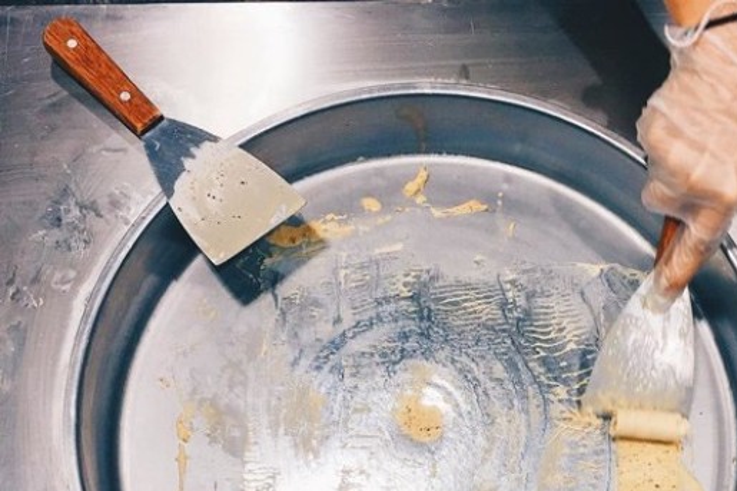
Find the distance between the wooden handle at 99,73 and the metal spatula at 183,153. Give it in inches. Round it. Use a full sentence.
The distance of the wooden handle at 99,73 from the metal spatula at 183,153 is about 3 inches.
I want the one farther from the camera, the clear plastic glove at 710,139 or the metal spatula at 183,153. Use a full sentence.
Measured from the camera, the farther of the clear plastic glove at 710,139 and the metal spatula at 183,153 is the metal spatula.
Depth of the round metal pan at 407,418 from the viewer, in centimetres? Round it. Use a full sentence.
From where the picture was taken, the round metal pan at 407,418 is about 96 centimetres away.
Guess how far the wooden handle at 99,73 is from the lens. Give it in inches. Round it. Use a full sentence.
The wooden handle at 99,73 appears at a camera distance of 37 inches.
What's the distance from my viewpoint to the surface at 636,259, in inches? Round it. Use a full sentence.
The camera is separated from the surface at 636,259 by 39 inches.
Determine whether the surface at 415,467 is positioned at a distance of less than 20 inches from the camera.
nope
